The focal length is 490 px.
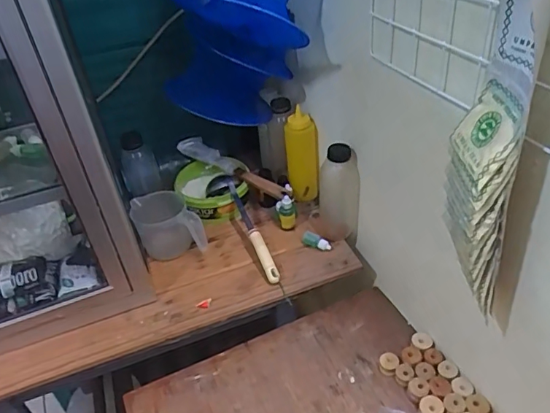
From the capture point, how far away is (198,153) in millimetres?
1081

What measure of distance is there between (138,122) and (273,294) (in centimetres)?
51.3

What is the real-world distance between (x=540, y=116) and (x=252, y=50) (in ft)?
1.69

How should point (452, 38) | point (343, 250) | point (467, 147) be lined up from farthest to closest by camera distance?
1. point (343, 250)
2. point (452, 38)
3. point (467, 147)

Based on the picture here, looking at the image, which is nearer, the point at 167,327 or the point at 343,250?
the point at 167,327

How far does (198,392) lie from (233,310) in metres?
0.14

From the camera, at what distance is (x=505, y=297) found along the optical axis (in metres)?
0.62

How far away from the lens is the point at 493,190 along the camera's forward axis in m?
0.48

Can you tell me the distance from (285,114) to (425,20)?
417mm

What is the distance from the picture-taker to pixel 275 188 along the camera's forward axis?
1.00 meters

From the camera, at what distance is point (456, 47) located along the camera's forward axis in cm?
56.5

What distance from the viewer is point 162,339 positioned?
0.80 metres

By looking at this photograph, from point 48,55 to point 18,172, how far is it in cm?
28.1

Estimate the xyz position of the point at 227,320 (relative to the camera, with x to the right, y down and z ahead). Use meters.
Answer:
(-0.082, 0.195, 0.833)

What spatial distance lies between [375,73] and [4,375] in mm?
747

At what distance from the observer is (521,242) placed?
22.48 inches

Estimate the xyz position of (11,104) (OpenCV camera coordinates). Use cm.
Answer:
(-43.0, -16.6, 79.6)

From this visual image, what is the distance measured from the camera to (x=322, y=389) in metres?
0.78

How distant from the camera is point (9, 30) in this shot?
1.763 ft

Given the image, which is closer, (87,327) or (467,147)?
(467,147)

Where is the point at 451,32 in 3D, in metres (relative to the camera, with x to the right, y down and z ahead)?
(0.206, -0.203, 0.570)

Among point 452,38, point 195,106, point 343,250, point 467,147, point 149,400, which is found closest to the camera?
point 467,147
